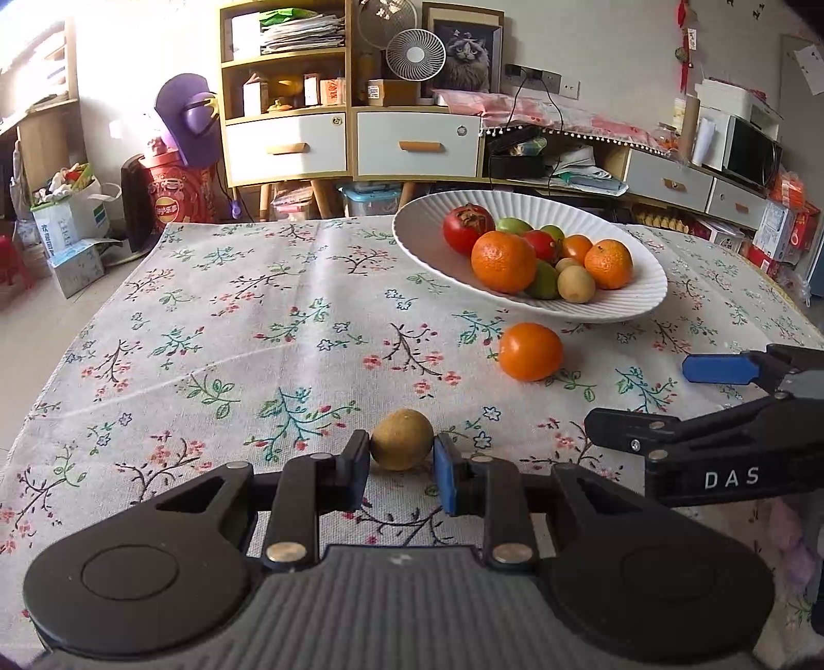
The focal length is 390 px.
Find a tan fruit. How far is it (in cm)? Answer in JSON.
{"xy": [576, 284], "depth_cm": 22.4}
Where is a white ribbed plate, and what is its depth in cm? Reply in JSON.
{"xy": [416, 227], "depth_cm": 27.9}
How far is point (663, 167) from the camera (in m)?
1.012
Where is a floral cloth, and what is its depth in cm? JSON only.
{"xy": [256, 342], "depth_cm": 22.4}
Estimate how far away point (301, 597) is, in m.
0.048
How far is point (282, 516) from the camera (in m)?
0.072
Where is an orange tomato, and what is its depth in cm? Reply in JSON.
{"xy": [530, 352], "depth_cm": 19.3}
